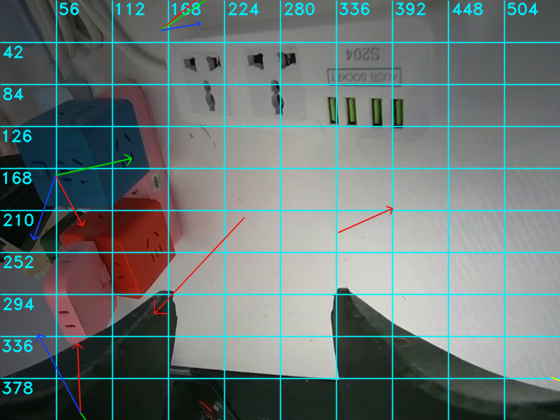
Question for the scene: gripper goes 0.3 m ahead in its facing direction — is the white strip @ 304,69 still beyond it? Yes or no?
no
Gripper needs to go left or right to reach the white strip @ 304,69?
right
